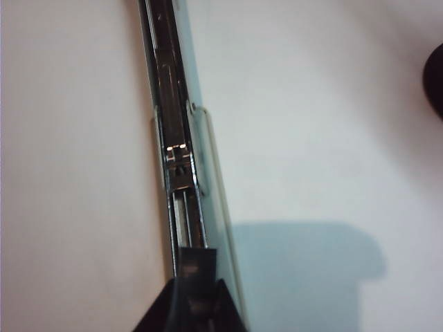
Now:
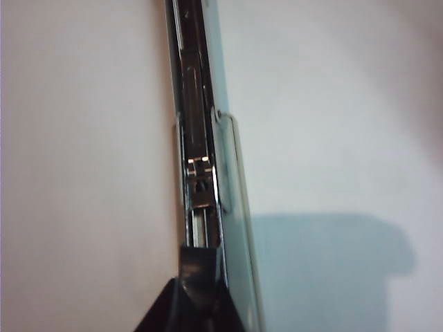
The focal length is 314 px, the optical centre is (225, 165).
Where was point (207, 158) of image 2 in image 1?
[184, 145]
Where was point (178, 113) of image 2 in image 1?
[156, 107]
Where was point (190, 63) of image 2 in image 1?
[165, 61]
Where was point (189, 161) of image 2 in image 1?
[168, 149]
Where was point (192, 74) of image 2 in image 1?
[167, 70]
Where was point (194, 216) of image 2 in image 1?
[175, 199]
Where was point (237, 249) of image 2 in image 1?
[214, 228]
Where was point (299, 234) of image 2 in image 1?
[270, 212]
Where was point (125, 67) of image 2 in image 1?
[102, 66]
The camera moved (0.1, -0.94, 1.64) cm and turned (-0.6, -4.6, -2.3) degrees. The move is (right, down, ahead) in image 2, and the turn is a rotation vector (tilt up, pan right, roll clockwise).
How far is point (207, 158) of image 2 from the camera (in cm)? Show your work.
In image 1: (184, 145)
Lens distortion: small
Without the rotation = (184, 145) rotated by (0.6, 4.6, 2.3) degrees = (210, 141)
Parallax in y = 141 - 158 = -17 px
Pixels from centre = 141 - 165 = -24 px
Depth = (focal length · move down - pixels from centre · move ahead) / parallax = (314 · (-0.94) - (-24) · 1.64) / (-17) = (-295.16 - (-39.36)) / (-17) = -255.8 / (-17) = 15.0 cm
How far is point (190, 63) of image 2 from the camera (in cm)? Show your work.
In image 1: (165, 61)
Lens distortion: small
Without the rotation = (165, 61) rotated by (0.6, 4.6, 2.3) degrees = (195, 57)
Parallax in y = 57 - 63 = -6 px, too small to triangulate
Estimated depth ≈ 16.8 cm
